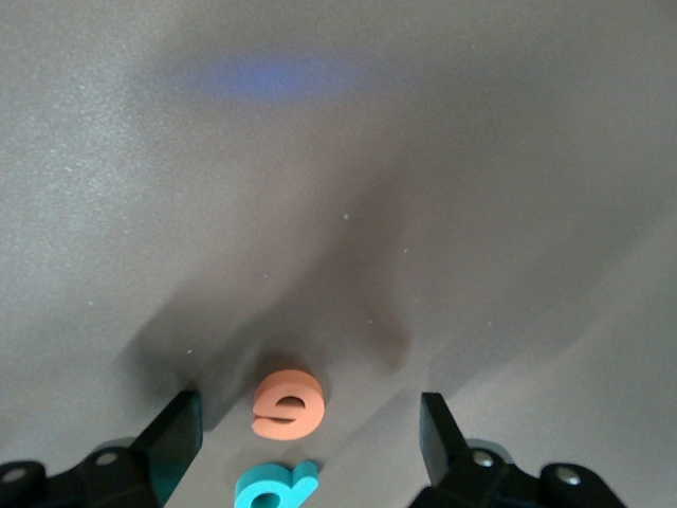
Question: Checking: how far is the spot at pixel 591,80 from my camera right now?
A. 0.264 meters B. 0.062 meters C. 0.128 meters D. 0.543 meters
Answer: C.

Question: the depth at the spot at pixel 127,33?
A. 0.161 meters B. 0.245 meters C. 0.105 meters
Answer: C.

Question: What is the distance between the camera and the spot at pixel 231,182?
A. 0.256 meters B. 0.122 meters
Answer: B.

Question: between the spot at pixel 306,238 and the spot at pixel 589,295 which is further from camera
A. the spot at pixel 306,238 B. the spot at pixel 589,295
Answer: B.

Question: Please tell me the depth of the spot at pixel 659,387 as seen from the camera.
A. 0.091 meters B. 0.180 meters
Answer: B.

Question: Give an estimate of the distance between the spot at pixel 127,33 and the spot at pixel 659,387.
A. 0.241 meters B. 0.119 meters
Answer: A.

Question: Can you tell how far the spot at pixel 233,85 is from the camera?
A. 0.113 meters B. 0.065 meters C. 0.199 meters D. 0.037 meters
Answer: A.

